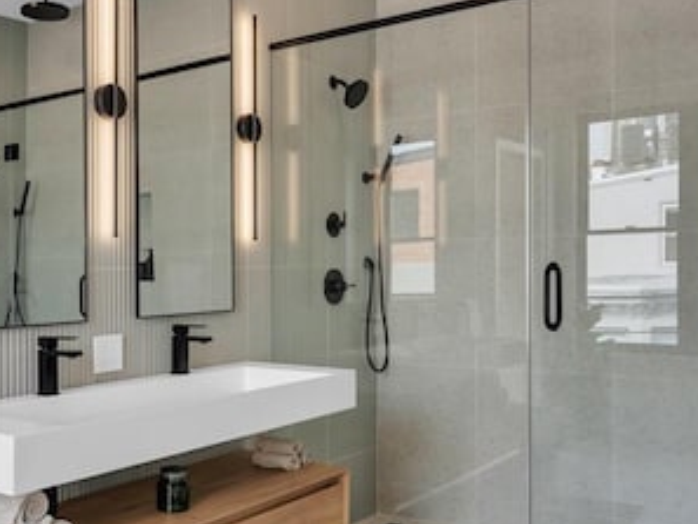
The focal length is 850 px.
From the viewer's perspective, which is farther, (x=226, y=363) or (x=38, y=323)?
(x=226, y=363)

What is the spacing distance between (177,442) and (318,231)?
1.47 m

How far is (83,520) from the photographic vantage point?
7.32 ft

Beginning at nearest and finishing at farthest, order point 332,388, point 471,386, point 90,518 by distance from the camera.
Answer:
point 90,518 → point 332,388 → point 471,386

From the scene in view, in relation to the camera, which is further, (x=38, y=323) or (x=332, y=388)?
(x=332, y=388)

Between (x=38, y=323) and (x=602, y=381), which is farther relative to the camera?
(x=602, y=381)

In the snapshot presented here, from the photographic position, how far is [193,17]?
2906 mm

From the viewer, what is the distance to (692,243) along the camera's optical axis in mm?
2914

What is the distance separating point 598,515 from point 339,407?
1.00m

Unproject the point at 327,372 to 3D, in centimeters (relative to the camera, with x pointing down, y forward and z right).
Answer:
(36, 278, -8)

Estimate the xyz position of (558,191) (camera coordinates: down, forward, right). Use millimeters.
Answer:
(-245, 3108, 715)

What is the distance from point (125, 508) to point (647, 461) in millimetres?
1802

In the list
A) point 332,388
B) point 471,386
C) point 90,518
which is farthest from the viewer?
point 471,386

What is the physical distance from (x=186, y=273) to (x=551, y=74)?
4.71 ft

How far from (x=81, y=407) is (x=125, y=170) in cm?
78

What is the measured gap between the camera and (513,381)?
3226 millimetres

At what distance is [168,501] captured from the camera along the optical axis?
2350mm

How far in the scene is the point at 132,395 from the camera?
243 centimetres

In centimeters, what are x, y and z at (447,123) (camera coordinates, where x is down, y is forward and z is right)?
(-54, 339, 37)

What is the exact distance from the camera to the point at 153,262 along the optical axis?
273 cm

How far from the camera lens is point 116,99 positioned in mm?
2577

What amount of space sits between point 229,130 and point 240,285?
0.57m

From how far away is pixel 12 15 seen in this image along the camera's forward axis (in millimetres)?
2263
